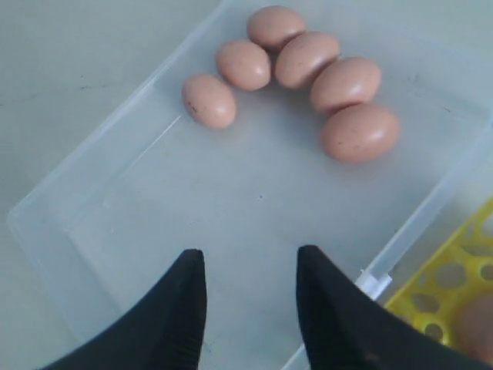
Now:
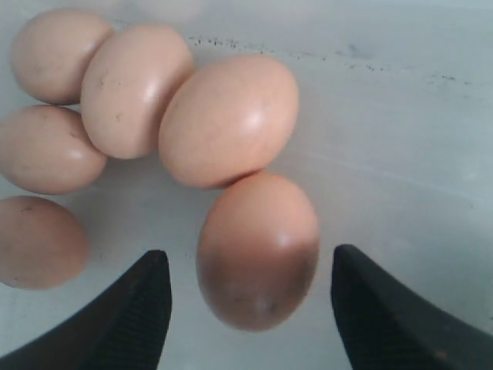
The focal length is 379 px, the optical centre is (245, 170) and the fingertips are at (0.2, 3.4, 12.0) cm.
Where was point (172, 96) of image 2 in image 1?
[326, 67]
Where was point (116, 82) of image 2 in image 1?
[309, 47]
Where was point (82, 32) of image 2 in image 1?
[293, 24]
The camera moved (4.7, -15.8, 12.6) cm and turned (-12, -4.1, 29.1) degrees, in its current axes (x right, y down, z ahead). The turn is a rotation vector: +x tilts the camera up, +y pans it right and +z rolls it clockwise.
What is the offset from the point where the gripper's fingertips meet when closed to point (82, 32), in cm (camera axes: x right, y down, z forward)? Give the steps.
Match in image 1: (293, 24)
Lens distortion: small
Corrected for the turn = (293, 24) rotated by (12, 4.1, -29.1) degrees = (219, -87)
Disparity in x = 219 - 82 = 137 px
Pixels from centre = 219 - 245 = -26 px
Depth = (focal length * move right - pixels from centre * move ahead) / disparity = (379 * 4.7 - (-26) * 12.6) / 137 = (1781.3 - (-327.6)) / 137 = 2108.9 / 137 = 15.4 cm
Right of the camera = (x - centre x) * depth / focal length = (82 - 245) * 15.4 / 379 = -6.6 cm
Down from the camera = (y - centre y) * depth / focal length = (32 - 170) * 15.4 / 379 = -5.6 cm
Offset = (right, down, depth) - fingertips = (-6.6, -5.6, 15.4) - (0.2, 3.4, 12.0) = (-6.8, -9.0, 3.4) cm
Between the fingers? no
